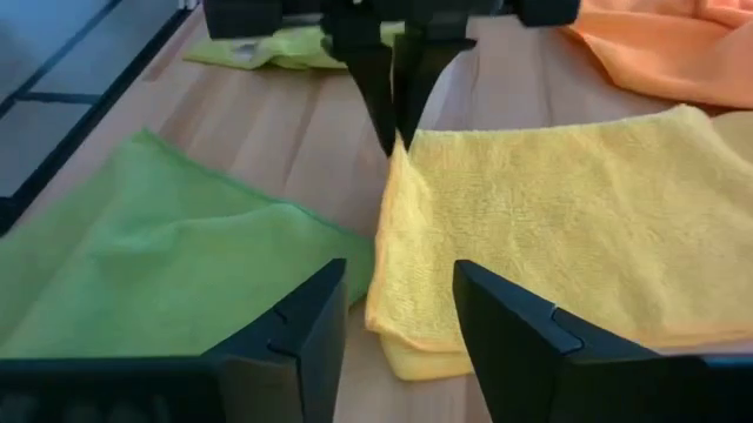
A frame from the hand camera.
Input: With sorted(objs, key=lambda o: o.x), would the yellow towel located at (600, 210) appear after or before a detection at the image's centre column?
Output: after
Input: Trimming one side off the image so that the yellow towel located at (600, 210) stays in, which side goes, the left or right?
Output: left
